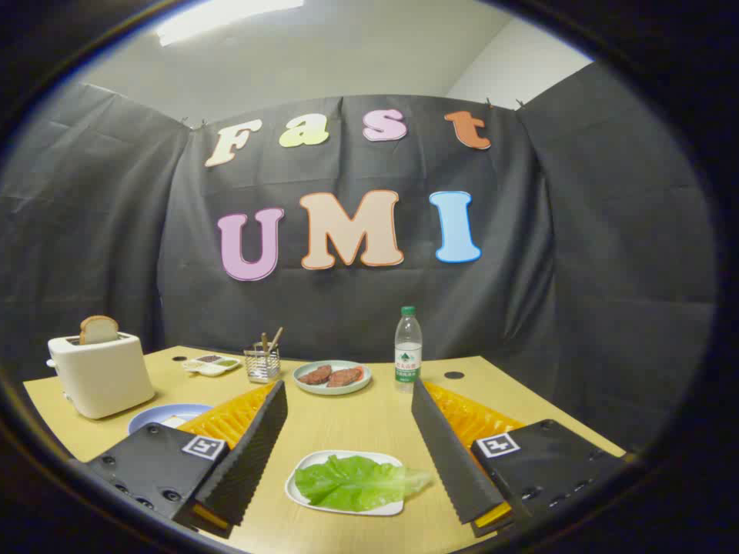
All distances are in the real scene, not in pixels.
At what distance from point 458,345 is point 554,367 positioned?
1.527ft

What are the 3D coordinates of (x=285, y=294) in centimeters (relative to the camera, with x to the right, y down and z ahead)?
(-31.2, 7.3, 90.7)

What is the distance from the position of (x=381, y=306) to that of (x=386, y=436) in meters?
0.58

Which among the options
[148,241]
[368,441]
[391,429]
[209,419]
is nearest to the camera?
[209,419]

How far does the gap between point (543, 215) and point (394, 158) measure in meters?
0.67

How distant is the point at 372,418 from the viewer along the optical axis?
0.41 meters

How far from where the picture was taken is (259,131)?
3.139ft

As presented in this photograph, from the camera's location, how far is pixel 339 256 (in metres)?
0.90

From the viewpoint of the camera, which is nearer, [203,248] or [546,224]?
[546,224]

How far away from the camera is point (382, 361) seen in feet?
2.87

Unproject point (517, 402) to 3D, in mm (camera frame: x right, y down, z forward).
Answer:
(310, 290, 390)

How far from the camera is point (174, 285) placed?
2.866ft

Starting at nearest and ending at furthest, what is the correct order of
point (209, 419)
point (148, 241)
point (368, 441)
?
point (209, 419) < point (368, 441) < point (148, 241)

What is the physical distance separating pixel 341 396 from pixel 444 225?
0.74m

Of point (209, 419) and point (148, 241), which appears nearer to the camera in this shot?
point (209, 419)

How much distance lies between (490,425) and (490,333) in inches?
33.79

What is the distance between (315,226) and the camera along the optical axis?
35.81 inches

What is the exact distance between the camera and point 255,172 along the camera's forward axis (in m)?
0.94

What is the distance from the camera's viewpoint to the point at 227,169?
943 millimetres

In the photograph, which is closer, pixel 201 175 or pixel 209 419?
pixel 209 419

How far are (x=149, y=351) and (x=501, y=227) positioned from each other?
5.275ft

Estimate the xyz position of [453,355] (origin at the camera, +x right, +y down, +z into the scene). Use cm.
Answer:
(30.5, 32.0, 82.9)

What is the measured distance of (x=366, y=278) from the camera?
2.949 ft
